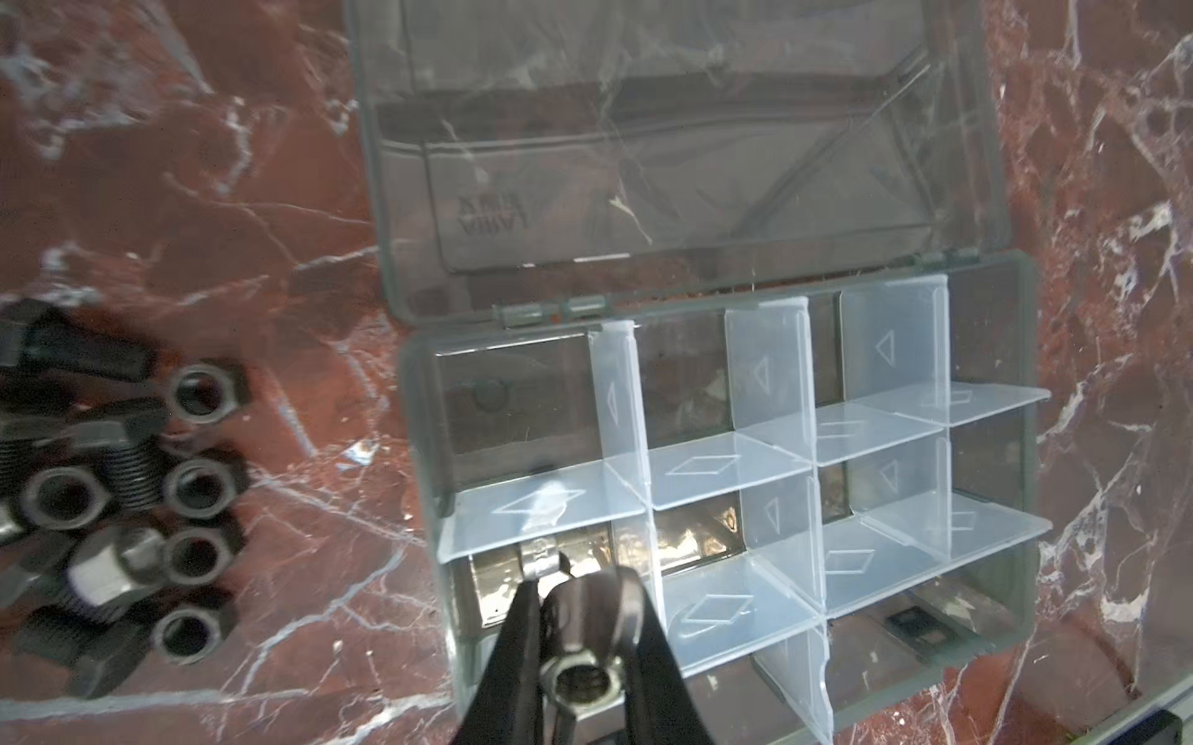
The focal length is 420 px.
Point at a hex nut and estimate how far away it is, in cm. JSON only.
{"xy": [209, 386], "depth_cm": 15.4}
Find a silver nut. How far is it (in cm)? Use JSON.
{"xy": [114, 572], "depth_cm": 13.7}
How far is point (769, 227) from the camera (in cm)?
21.9
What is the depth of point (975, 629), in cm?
23.4
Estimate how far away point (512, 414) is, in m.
0.188
